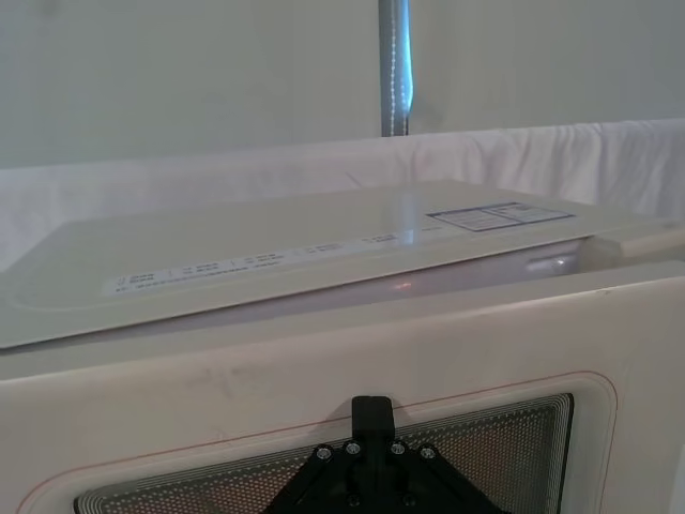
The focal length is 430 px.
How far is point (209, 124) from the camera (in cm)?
71.4
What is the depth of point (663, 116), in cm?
100.7
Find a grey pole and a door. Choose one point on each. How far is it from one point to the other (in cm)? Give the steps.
Grey pole: at (395, 64), depth ~ 77.7 cm
Door: at (322, 353), depth ~ 16.9 cm
Gap in the image plane ~ 40.7 cm
Depth gap = 77.7 - 16.9 = 60.8 cm
Total distance = sqrt(gap in the image plane**2 + depth gap**2) = sqrt(40.7**2 + 60.8**2) = 73.2 cm
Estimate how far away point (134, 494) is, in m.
0.167
